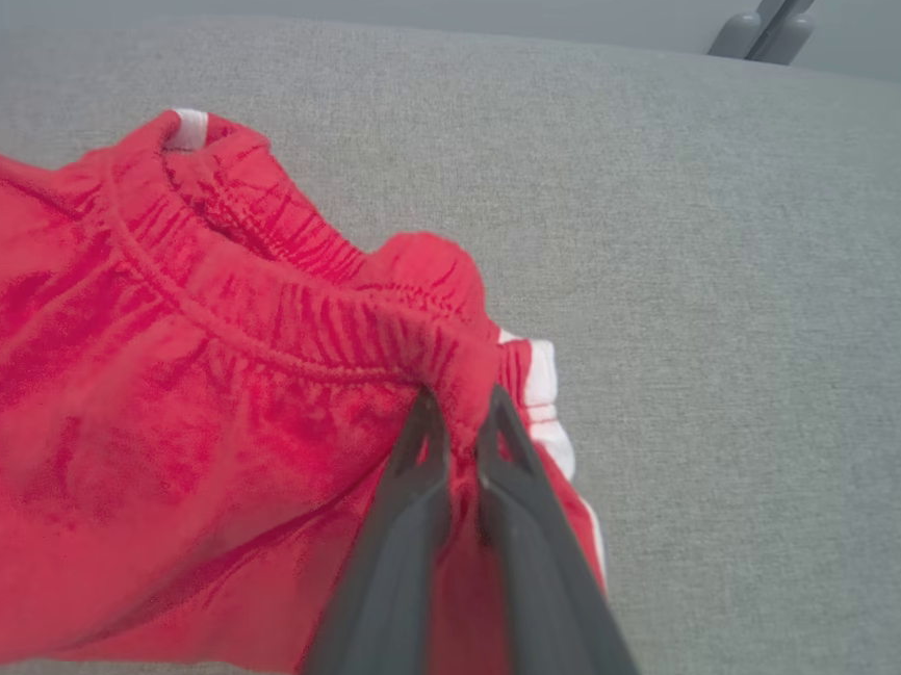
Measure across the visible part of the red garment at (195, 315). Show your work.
True span ~ 16.2 cm
Edges: (163, 659), (214, 117)
Span in the image = sqrt((214 - 163)**2 + (659 - 117)**2) = 544 px
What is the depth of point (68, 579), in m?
0.127
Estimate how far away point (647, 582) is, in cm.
17.2
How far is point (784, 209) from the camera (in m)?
0.244
